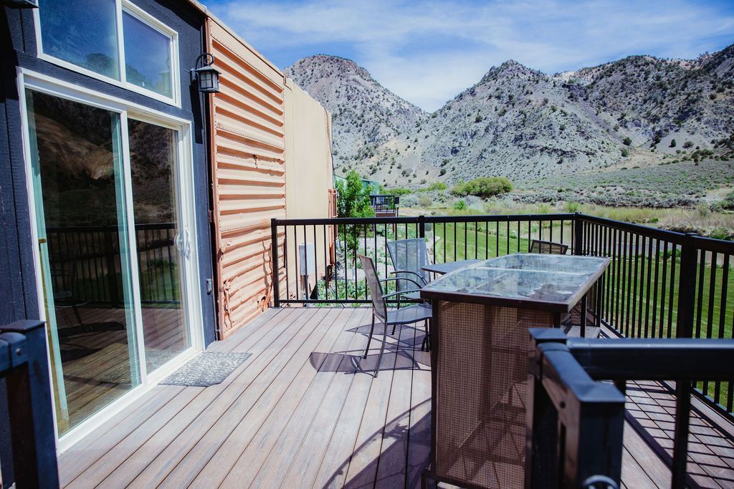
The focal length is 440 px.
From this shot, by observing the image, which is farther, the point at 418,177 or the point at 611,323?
the point at 418,177

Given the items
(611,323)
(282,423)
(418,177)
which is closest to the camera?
(282,423)

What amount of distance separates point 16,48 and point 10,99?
248mm

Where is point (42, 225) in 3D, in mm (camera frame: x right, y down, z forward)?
(-1628, -97, 2225)

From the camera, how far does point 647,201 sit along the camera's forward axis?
2420cm

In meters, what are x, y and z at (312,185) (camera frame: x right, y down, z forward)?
(-0.91, -0.99, 7.49)

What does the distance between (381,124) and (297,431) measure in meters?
73.6

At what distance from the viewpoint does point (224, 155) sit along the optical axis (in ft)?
13.5

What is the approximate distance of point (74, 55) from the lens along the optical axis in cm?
242

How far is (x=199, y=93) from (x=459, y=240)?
45.0 feet

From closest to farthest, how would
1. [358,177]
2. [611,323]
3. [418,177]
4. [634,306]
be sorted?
[634,306] < [611,323] < [358,177] < [418,177]

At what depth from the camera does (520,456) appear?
163cm

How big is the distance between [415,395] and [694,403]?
1.62 m

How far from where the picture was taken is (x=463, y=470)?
1759 millimetres

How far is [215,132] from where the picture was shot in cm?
391

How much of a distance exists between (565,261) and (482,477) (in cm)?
145

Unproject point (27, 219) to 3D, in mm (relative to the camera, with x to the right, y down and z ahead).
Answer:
(-1615, -119, 2109)

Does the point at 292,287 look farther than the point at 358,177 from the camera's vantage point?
No

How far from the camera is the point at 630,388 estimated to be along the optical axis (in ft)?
9.29

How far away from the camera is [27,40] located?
82.7 inches

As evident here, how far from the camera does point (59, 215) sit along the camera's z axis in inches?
91.7

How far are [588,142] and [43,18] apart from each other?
47.3 meters

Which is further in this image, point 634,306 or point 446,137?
point 446,137
